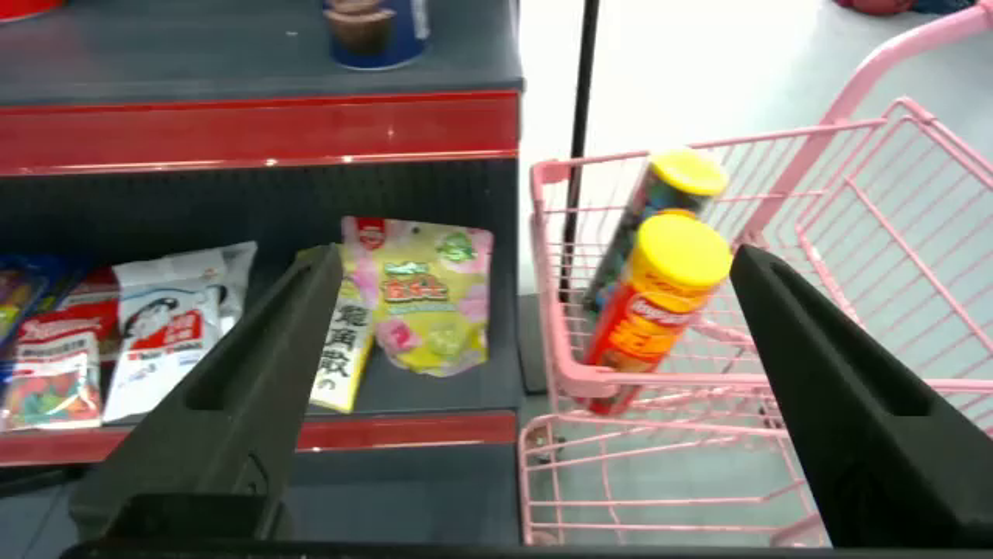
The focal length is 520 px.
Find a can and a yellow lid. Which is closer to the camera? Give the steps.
Can: at (677, 269), depth ~ 36.2 cm
Yellow lid: at (685, 165), depth ~ 45.5 cm
Comparison: 36.2 < 45.5
Closer: can
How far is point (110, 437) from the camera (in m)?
0.630
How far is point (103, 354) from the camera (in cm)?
66.3
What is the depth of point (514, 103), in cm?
31.2
